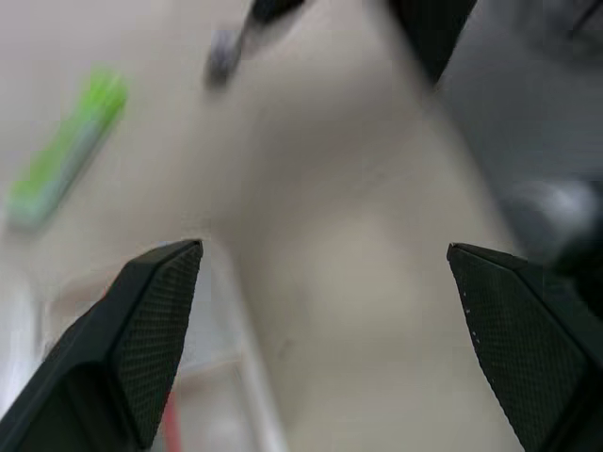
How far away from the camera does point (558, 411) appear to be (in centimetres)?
6.1

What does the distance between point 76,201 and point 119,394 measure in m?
0.23

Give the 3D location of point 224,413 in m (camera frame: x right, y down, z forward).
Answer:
(-0.036, 0.087, 0.174)

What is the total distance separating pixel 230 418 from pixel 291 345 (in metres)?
0.04

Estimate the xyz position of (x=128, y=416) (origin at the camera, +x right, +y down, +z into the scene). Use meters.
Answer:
(-0.029, 0.032, 0.062)

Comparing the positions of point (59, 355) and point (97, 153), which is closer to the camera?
point (59, 355)

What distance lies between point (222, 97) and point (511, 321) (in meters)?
0.26

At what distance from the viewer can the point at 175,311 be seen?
3.28 inches

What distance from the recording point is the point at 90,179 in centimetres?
25.6

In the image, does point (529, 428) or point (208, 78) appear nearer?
point (529, 428)

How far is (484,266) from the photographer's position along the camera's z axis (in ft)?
0.28

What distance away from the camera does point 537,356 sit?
0.07 meters

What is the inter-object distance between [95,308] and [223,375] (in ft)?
0.43

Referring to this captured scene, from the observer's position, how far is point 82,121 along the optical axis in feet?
0.89

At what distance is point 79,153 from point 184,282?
22.8 cm

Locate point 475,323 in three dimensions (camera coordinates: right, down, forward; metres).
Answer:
(0.042, 0.023, 0.089)

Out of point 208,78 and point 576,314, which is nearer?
point 576,314

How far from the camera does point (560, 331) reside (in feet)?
0.20

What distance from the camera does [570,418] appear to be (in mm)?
59

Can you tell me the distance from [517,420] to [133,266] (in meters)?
0.08

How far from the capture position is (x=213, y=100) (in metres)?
0.28
